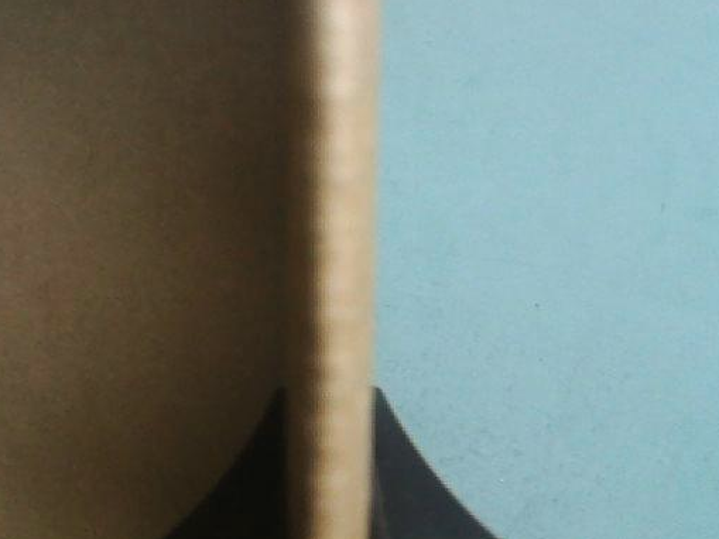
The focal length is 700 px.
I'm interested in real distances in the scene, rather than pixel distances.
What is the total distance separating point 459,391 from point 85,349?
0.216 m

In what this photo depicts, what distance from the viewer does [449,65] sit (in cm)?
36.4

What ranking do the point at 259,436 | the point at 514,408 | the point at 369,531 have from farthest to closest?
1. the point at 514,408
2. the point at 259,436
3. the point at 369,531

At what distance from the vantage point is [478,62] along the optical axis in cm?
36.7

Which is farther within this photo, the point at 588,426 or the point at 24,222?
the point at 588,426

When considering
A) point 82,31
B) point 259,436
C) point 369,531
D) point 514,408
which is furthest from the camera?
point 514,408

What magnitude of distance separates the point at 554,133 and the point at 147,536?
286 mm

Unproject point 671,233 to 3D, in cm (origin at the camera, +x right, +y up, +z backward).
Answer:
(15.8, 1.8, -36.6)

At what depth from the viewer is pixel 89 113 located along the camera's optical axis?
136 mm

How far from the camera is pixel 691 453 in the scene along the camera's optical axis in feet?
1.134

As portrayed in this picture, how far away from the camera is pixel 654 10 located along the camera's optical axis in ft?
1.288

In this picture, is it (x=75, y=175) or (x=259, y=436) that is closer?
(x=259, y=436)

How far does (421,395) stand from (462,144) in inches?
5.03

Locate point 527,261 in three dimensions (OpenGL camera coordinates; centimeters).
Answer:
(8.3, 0.4, -35.0)

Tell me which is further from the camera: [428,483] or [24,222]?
[24,222]

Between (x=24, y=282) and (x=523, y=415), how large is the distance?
0.818 ft

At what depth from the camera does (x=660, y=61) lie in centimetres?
38.7

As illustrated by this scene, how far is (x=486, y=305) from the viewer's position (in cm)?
34.2

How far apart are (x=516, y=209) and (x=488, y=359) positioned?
77 millimetres

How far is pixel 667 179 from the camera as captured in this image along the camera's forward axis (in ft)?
1.221

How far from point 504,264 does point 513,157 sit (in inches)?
2.22

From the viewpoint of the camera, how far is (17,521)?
155 mm

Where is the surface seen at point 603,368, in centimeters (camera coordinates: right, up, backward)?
(11.7, -4.8, -34.6)
